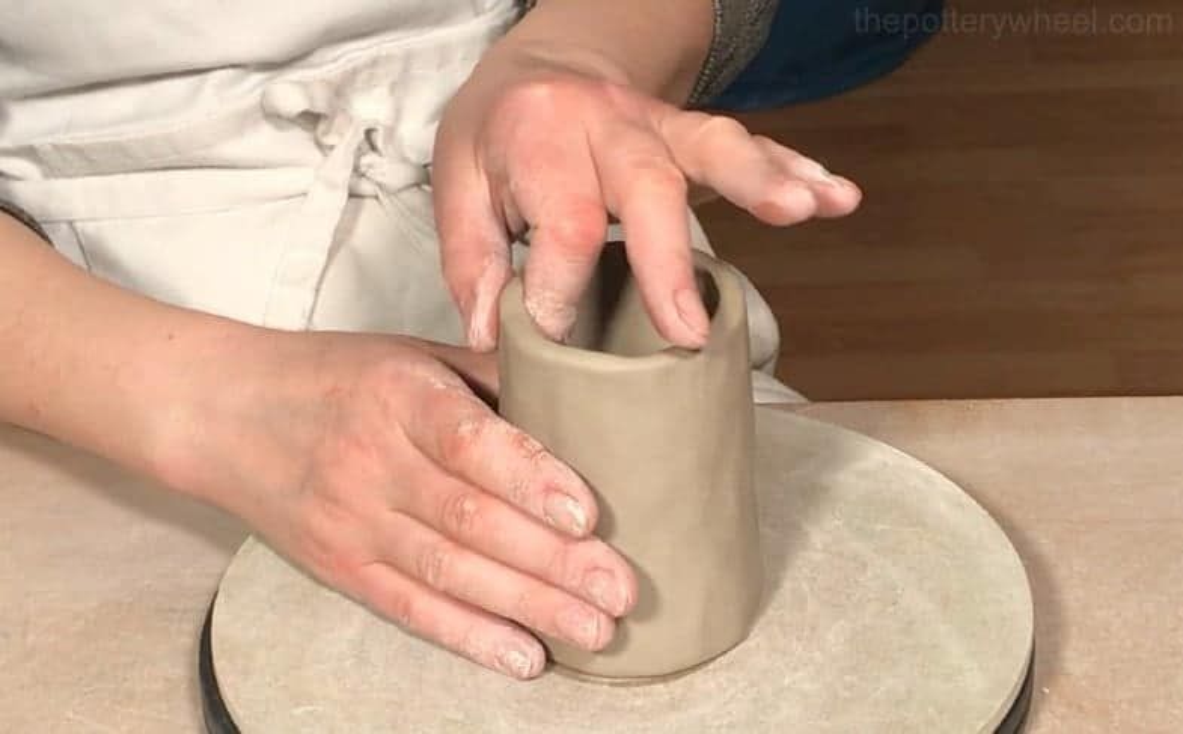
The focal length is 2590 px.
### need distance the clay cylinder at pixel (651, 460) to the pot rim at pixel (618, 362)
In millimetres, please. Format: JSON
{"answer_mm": 32}

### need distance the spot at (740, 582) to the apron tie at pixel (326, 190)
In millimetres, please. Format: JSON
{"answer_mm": 282}

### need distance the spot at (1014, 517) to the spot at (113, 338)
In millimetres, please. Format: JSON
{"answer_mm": 303}

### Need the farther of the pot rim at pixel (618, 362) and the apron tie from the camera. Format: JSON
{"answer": "apron tie"}

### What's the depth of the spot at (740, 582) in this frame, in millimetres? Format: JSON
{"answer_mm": 752}

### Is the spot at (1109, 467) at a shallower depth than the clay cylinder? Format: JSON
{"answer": false}

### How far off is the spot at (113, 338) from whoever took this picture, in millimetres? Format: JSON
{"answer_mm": 854}

